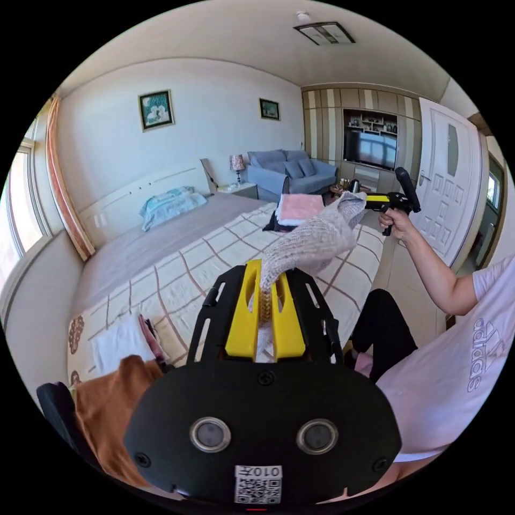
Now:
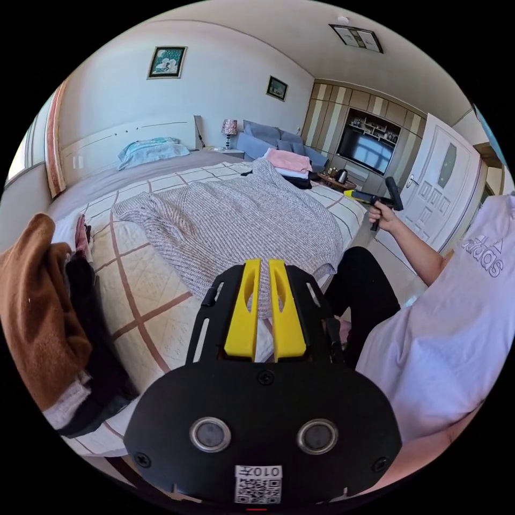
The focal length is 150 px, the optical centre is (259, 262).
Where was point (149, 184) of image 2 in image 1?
[183, 257]
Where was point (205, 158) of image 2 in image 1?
[223, 207]
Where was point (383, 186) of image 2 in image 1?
[396, 182]
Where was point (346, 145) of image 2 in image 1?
[350, 148]
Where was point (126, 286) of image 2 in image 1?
hidden
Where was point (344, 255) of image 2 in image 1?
[366, 300]
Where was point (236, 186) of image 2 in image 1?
[263, 255]
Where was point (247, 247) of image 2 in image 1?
hidden
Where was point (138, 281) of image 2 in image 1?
hidden
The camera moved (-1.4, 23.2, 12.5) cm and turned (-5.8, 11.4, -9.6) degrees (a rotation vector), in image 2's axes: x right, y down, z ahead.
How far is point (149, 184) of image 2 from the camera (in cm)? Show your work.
Same point in image 1: (183, 257)
Lens distortion: too large to triangulate
Depth ≈ 65.0 cm
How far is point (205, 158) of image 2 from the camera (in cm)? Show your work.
Same point in image 1: (223, 207)
Lens distortion: too large to triangulate
Depth ≈ 122.7 cm
